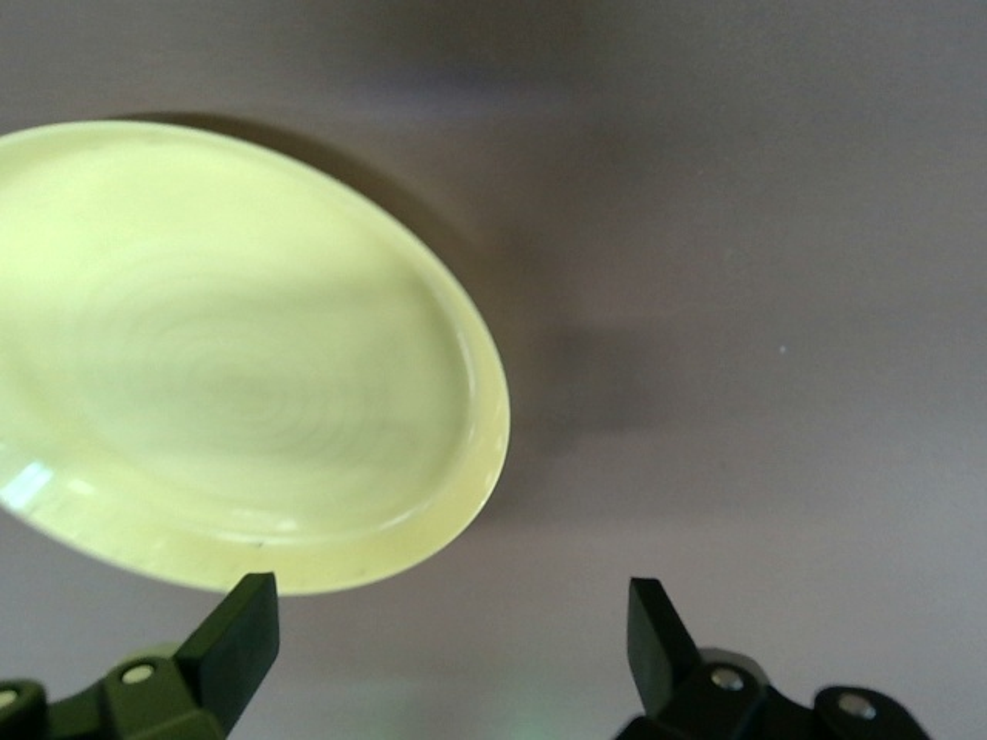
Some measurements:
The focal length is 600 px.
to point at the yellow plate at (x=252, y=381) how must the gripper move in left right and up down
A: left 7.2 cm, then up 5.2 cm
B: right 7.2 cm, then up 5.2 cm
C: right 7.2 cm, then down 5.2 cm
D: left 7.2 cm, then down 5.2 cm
A

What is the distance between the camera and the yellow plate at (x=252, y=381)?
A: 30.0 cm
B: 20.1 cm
B

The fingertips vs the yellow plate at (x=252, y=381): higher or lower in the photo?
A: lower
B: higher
A

